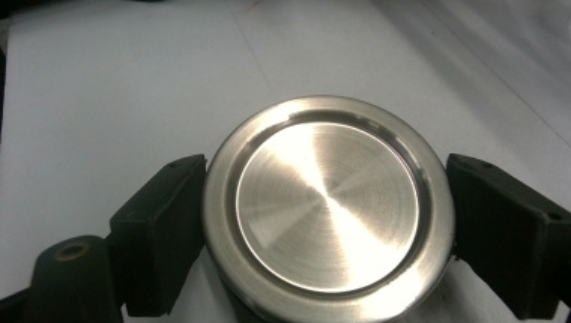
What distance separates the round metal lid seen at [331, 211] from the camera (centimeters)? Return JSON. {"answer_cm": 7.9}
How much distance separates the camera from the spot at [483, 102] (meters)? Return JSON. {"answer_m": 0.130}
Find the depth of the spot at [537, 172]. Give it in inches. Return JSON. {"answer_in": 4.5}
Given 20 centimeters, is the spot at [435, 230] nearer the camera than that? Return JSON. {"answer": true}
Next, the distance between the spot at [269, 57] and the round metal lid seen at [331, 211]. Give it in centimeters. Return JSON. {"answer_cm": 9.1}
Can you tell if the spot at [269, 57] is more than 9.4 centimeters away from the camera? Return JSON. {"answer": true}
